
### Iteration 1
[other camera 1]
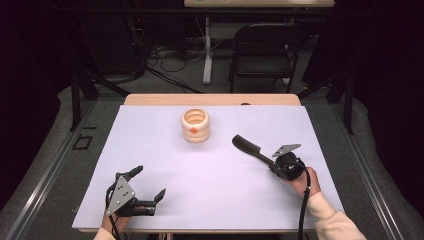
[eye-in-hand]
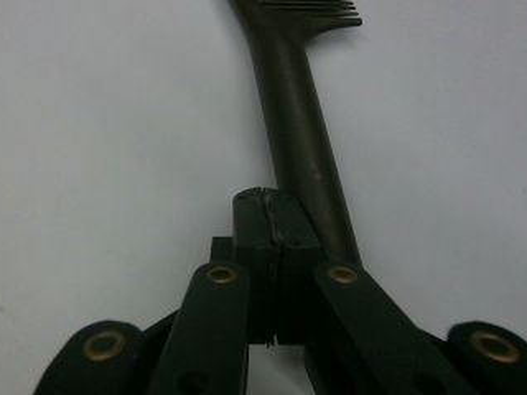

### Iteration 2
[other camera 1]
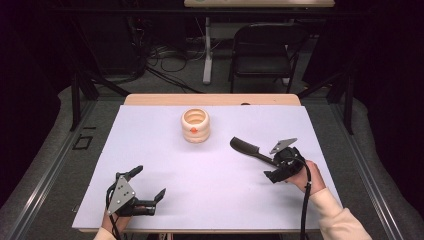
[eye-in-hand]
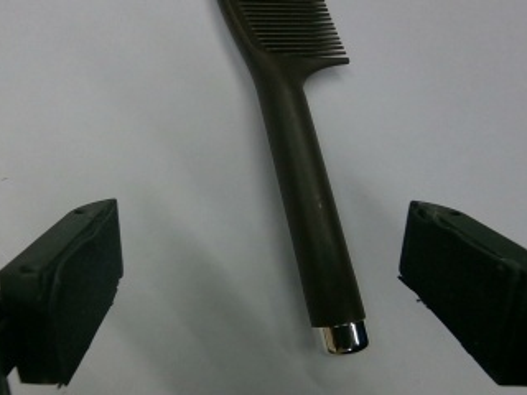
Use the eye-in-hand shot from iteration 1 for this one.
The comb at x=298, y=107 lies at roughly 3.8 inches from the camera.
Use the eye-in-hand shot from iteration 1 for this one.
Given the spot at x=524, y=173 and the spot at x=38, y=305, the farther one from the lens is the spot at x=524, y=173.
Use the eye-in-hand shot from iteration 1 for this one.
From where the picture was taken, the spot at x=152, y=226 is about 4.3 inches away.
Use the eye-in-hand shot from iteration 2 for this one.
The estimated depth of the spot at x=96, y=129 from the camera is 5.3 inches.
